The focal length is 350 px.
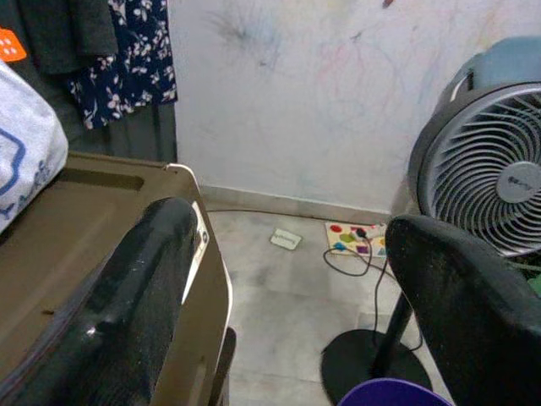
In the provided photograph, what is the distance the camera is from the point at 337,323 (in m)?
1.07

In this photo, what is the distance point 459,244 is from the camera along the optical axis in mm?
74

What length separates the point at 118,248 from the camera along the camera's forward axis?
7.0 centimetres

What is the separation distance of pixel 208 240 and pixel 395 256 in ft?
1.04

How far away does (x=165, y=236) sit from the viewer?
75mm

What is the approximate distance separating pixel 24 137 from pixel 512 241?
63.1 centimetres

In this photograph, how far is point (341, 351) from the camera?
0.96 meters

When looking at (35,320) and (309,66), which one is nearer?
(35,320)

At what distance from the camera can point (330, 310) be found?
110.6cm

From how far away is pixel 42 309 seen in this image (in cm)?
22.3

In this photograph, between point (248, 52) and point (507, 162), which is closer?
point (507, 162)

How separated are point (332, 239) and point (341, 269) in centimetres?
16.5

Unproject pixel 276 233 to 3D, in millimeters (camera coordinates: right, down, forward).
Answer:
(17, 118, 1403)

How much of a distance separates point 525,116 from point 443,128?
103 mm

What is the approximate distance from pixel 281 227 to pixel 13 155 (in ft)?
3.96

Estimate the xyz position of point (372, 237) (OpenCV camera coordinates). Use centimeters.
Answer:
(41.8, 13.9, 144.1)

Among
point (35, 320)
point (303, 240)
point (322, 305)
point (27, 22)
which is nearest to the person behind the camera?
point (35, 320)

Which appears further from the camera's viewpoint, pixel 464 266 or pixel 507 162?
pixel 507 162

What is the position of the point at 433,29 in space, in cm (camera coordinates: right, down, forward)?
(53.1, -57.9, 112.8)

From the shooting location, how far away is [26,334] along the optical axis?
0.21m

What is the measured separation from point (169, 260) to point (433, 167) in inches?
19.47

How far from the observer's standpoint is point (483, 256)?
6.9cm

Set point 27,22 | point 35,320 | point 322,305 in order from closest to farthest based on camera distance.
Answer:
1. point 35,320
2. point 27,22
3. point 322,305
